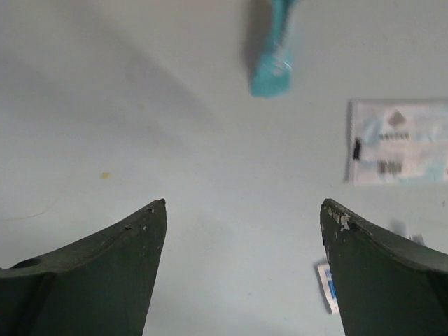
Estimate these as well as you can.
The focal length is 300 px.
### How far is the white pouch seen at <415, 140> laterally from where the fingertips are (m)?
Something like 0.126 metres right.

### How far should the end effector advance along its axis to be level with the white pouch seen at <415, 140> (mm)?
That'd be 74 millimetres.

